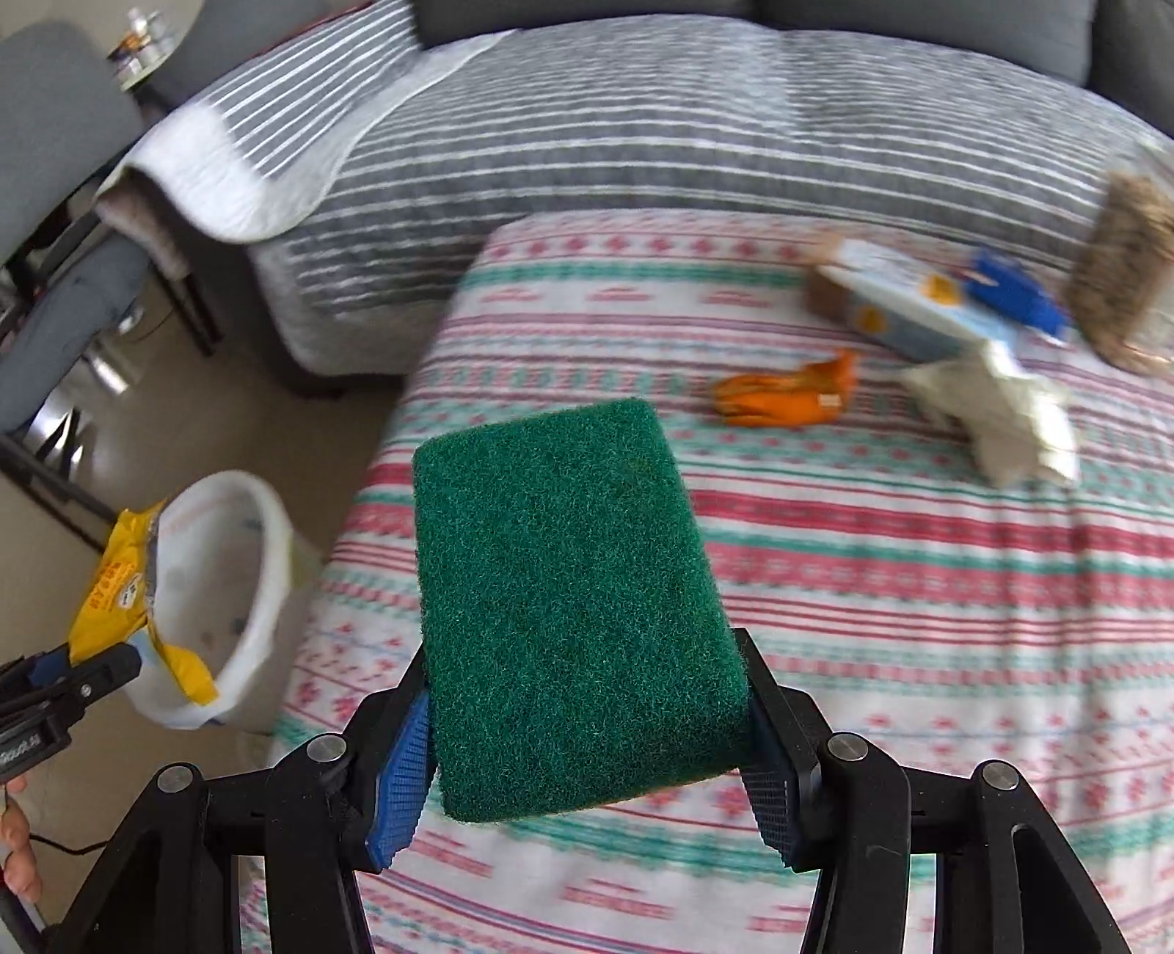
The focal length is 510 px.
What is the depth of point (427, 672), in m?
0.094
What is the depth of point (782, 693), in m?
0.086
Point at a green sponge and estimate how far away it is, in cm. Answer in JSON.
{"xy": [588, 677], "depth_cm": 9.2}
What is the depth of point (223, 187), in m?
0.400
